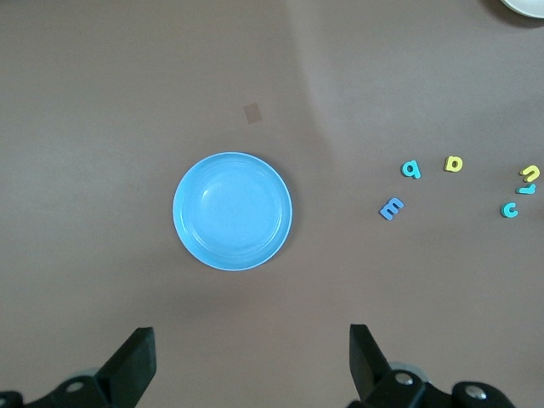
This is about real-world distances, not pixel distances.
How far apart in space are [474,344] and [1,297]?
86.4 centimetres

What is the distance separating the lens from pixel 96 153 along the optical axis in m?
0.564

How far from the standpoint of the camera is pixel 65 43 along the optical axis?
0.543 m

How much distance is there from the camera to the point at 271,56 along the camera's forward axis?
1.760 feet

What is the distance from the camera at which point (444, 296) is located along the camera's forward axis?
57.7 cm

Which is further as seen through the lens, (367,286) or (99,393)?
(367,286)

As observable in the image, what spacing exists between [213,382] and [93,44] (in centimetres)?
62.9

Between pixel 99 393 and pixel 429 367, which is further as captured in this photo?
pixel 429 367

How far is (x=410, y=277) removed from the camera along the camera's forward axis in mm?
574

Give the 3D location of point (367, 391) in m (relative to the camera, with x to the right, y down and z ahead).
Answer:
(0.034, 0.067, 0.120)

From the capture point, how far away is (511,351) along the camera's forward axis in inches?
23.04

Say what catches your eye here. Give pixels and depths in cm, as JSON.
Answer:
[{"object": "blue plate", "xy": [231, 211], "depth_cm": 56.4}]

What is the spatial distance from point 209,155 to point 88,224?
0.817ft

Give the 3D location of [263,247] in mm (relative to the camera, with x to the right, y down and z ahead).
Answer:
(-20, 68, 563)

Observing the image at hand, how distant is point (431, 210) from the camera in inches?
22.03

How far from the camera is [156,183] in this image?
0.567 meters

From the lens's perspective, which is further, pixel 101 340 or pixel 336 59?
pixel 101 340

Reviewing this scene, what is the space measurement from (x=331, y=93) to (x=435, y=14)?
0.205 meters
